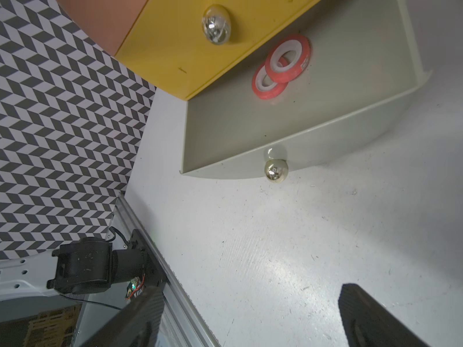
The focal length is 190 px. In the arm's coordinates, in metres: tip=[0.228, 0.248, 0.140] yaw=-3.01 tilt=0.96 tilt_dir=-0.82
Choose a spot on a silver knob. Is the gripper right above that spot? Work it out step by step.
Silver knob: pixel (216, 22)
Spot straight below the gripper: (326, 264)
Offset right in the picture ≈ -0.011 m
Offset up in the picture ≈ 0.155 m
Picture right, in the arm's axes = (cos(yaw), sin(yaw)) = (cos(-3.01), sin(-3.01)) = (-0.991, -0.131)
Picture up, in the arm's axes = (-sin(yaw), cos(yaw)) = (0.131, -0.991)
Move = offset right · picture right + offset up · picture up = -0.011 · (-0.991, -0.131) + 0.155 · (0.131, -0.991) = (0.031, -0.152) m
New position = tip + move = (0.228, 0.248) + (0.031, -0.152) = (0.259, 0.096) m
Distance to move = √(0.031² + (-0.152)²) = 0.155 m
Lined up (within 0.02 m)? 0.155 ≥ 0.02, so no
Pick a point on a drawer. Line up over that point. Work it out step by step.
Drawer: pixel (349, 65)
Spot straight below the gripper: (326, 264)
Offset right in the picture ≈ 0.049 m
Offset up in the picture ≈ 0.163 m
Picture right, in the arm's axes = (cos(yaw), sin(yaw)) = (cos(-3.01), sin(-3.01)) = (-0.991, -0.131)
Picture up, in the arm's axes = (-sin(yaw), cos(yaw)) = (0.131, -0.991)
Move = offset right · picture right + offset up · picture up = 0.049 · (-0.991, -0.131) + 0.163 · (0.131, -0.991) = (-0.027, -0.168) m
New position = tip + move = (0.228, 0.248) + (-0.027, -0.168) = (0.201, 0.080) m
Distance to move = √((-0.027)² + (-0.168)²) = 0.170 m
Lined up already (within 0.02 m)? 0.170 ≥ 0.02, so no
